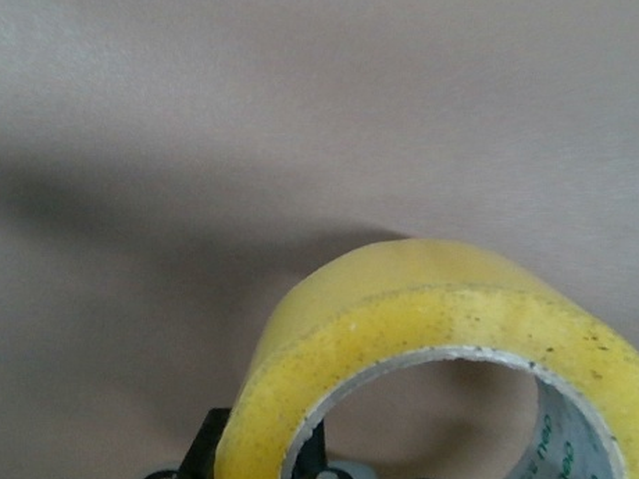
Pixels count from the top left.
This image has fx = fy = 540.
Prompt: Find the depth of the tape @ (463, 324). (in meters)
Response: 0.115m, roughly.

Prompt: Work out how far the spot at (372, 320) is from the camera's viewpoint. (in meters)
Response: Its depth is about 0.116m.

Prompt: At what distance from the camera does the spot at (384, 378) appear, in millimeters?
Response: Roughly 181mm.

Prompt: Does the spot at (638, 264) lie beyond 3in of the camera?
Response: Yes

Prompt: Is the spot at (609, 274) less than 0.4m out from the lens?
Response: Yes

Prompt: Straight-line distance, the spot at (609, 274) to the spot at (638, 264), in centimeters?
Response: 1.0cm

